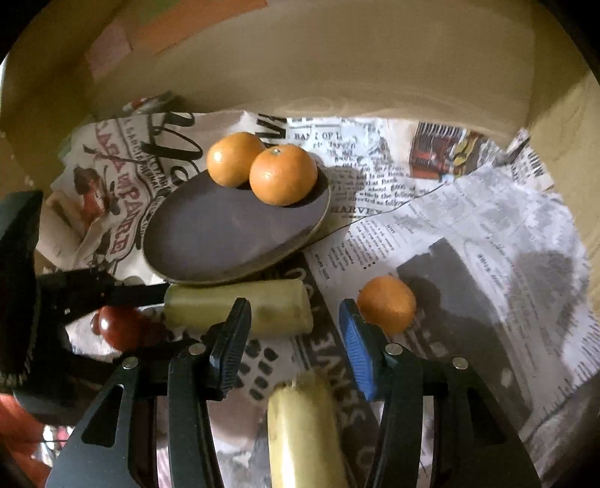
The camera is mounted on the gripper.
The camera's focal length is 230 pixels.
**Question:** Of two statements, 'the dark plate at x=209, y=234 is left of the centre' and 'the dark plate at x=209, y=234 is right of the centre', which is true, the first or the second?
**Answer:** The first

**Question:** Is the pixel column number of the dark plate at x=209, y=234 higher than that of the image's centre column?
**Answer:** No

